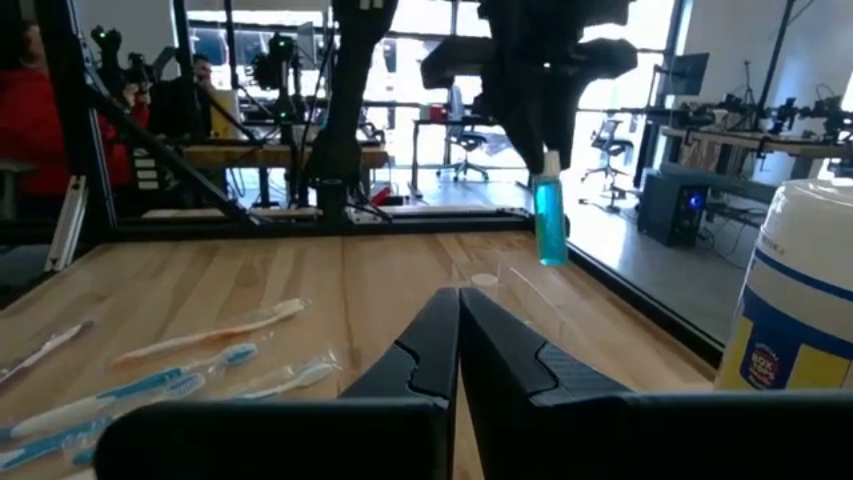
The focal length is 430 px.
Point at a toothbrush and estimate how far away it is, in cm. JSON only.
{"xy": [237, 354], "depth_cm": 40.1}
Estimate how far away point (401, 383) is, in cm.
6.1
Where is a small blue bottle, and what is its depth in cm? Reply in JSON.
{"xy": [547, 182], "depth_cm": 33.9}
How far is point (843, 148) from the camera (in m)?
2.525
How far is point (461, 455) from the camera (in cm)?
30.6
